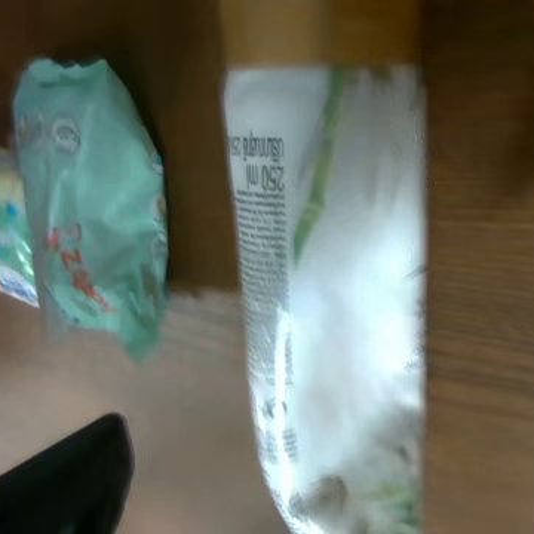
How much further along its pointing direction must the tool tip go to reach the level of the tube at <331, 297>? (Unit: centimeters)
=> Around 1.8 centimeters to go.
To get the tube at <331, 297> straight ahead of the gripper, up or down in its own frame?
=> Move the gripper up.
